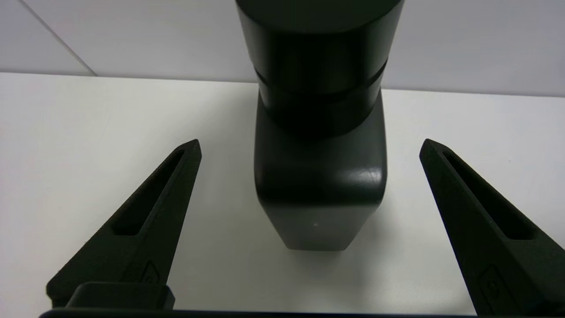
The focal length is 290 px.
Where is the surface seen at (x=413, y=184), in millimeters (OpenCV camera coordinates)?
(90, 15, 200)

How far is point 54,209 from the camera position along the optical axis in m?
0.210

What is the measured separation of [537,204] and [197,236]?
22.6cm

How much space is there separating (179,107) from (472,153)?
0.234 m

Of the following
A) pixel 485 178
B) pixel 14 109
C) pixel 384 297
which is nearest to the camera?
pixel 384 297

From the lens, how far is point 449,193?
10.2 cm

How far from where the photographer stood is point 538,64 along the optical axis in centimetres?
19.5

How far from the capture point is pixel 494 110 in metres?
0.223

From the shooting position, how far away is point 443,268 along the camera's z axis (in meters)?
0.174

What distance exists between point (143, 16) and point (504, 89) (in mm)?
276

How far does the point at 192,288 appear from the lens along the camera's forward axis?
0.178 metres

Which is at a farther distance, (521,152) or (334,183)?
(521,152)

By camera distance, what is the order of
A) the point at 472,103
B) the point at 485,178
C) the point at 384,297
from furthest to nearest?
the point at 472,103, the point at 485,178, the point at 384,297

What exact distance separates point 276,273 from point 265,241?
2.1 cm

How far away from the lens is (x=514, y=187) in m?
0.194

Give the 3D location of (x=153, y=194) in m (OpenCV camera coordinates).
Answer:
(-0.043, 0.010, 0.095)

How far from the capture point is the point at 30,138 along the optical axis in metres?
0.243

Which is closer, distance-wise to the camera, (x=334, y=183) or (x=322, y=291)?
(x=334, y=183)

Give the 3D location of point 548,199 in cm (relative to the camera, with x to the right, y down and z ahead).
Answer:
(17.4, 2.4, 18.8)

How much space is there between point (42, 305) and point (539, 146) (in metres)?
0.350

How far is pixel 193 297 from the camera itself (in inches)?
6.89

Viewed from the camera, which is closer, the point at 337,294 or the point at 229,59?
the point at 337,294

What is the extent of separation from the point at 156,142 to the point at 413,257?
8.11 inches
